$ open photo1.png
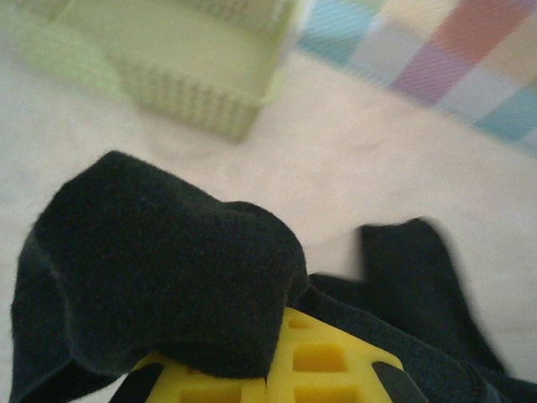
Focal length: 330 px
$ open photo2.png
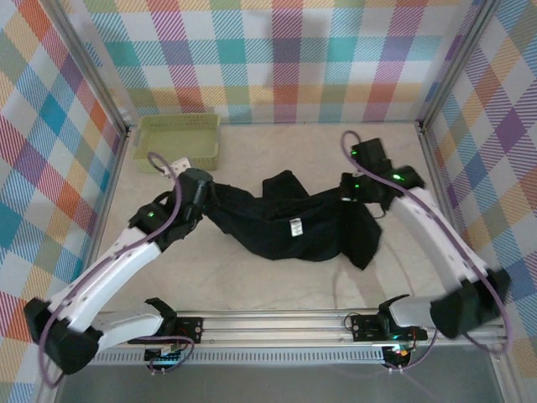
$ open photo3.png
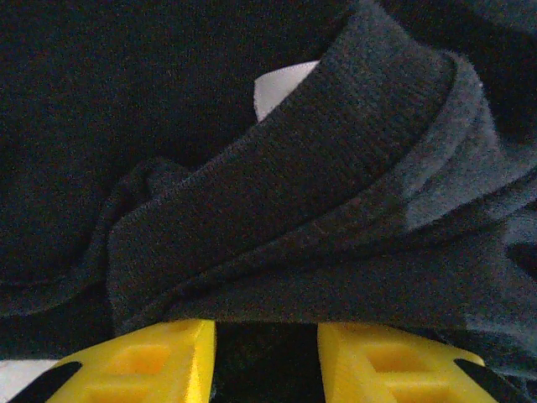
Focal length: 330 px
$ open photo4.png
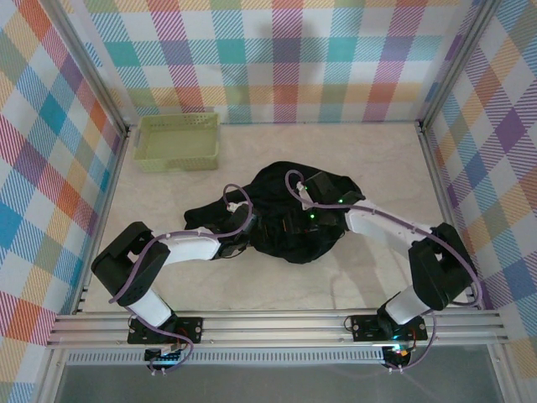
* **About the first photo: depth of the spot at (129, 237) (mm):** 60
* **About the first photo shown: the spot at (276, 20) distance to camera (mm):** 448
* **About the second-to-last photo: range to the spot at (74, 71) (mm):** 95
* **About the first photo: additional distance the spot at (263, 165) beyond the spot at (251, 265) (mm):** 340
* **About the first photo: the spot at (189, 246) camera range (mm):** 61
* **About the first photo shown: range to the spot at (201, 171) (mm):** 374
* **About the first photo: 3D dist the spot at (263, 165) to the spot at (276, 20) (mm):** 209
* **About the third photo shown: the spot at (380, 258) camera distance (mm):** 66
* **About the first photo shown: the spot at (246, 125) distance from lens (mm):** 372
